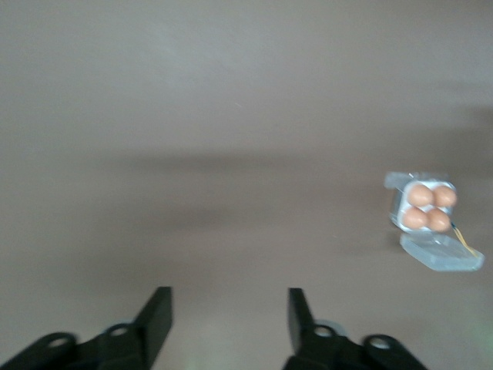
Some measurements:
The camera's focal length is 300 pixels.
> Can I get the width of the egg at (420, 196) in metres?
0.045 m
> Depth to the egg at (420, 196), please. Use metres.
0.528 m
